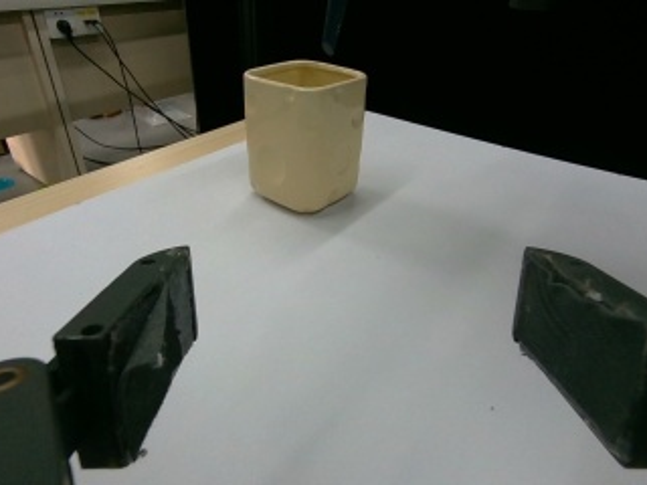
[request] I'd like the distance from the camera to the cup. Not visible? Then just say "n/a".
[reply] 34.3 cm
